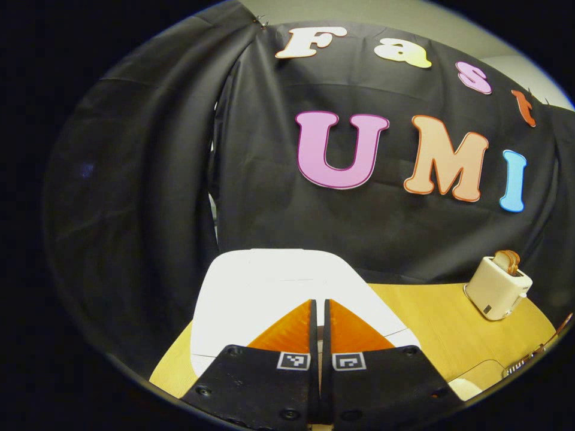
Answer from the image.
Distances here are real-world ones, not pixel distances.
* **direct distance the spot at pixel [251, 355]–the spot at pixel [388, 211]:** 60.9 cm
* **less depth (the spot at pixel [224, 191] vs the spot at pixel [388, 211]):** the spot at pixel [388, 211]
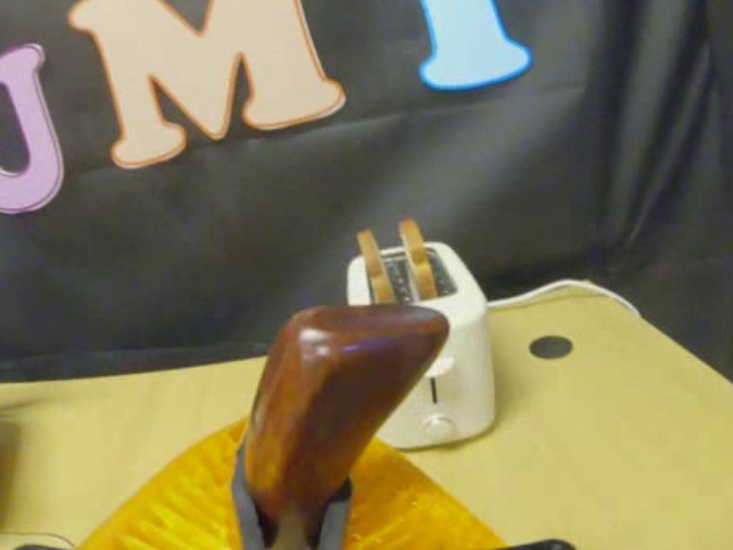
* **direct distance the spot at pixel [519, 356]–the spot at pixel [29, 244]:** 78.3 cm
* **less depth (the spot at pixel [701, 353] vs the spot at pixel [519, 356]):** the spot at pixel [519, 356]
